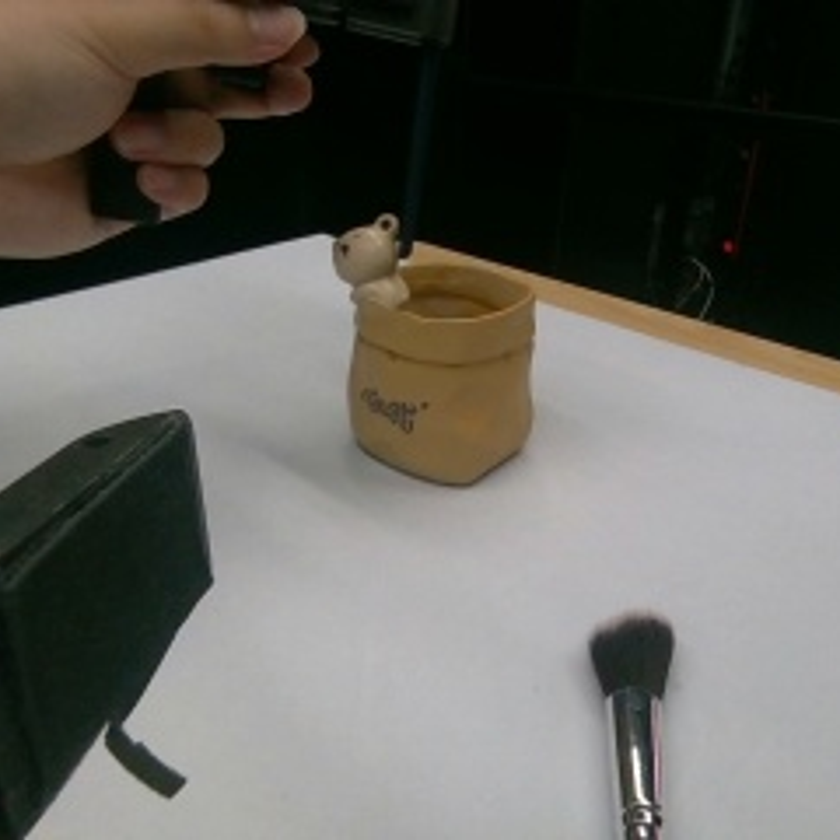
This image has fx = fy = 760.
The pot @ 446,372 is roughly 76 mm across.
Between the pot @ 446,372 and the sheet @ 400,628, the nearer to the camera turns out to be the sheet.
